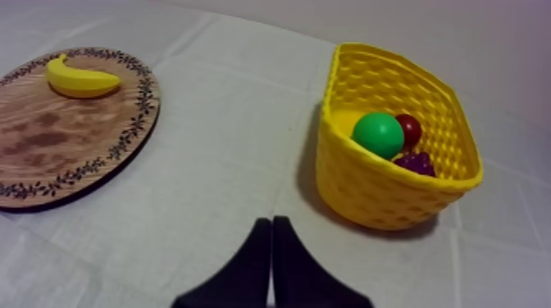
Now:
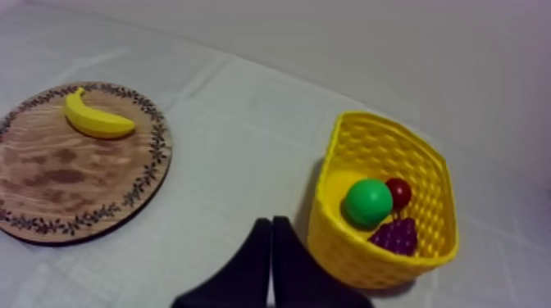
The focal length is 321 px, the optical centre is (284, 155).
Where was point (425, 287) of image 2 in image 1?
[448, 226]
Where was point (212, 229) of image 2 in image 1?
[208, 177]
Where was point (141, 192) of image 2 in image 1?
[128, 143]
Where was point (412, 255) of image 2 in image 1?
[431, 190]
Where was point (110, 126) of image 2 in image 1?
[93, 83]
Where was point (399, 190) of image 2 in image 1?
[408, 126]
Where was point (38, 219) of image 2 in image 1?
[17, 184]
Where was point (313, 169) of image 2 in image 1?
[313, 112]
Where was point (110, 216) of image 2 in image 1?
[94, 171]
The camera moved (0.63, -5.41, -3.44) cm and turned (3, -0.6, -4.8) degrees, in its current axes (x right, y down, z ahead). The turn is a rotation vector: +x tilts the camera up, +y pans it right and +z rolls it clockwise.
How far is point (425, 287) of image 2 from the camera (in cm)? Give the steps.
In image 1: (448, 226)
Lens distortion: too large to triangulate
Depth ~ 37.3 cm
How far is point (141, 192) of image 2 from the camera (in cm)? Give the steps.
In image 1: (128, 143)
Lens distortion: too large to triangulate
Depth ~ 35.2 cm
